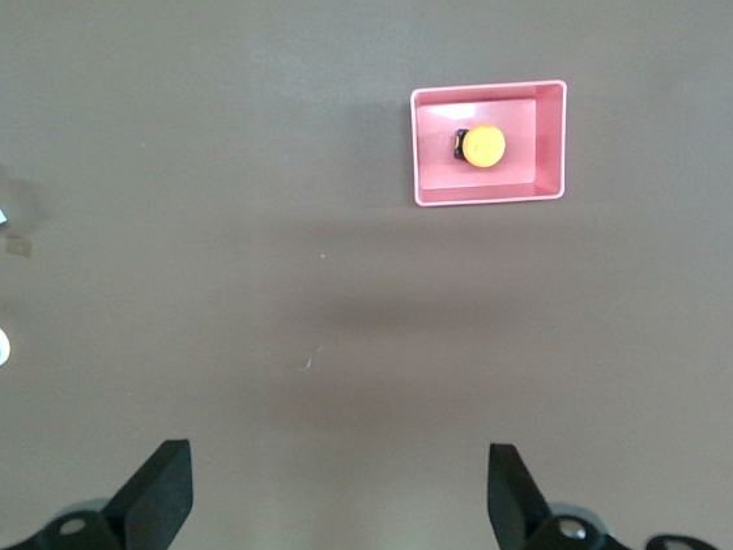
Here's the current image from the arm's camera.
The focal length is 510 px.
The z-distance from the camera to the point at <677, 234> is 556 mm.
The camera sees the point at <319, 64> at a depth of 527 mm.
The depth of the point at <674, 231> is 556 mm.
